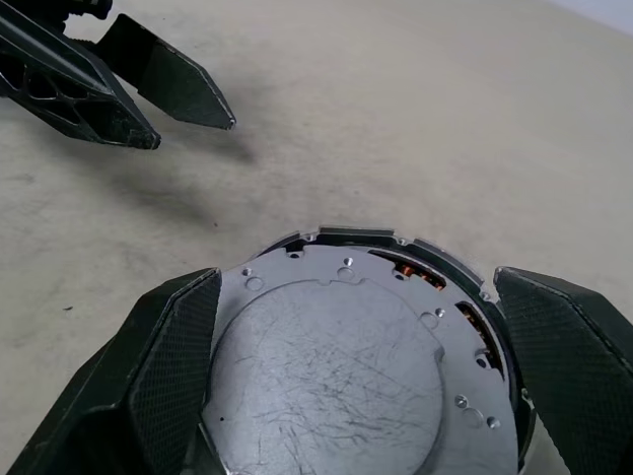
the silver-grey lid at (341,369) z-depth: 89 mm.
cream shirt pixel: No cream shirt visible.
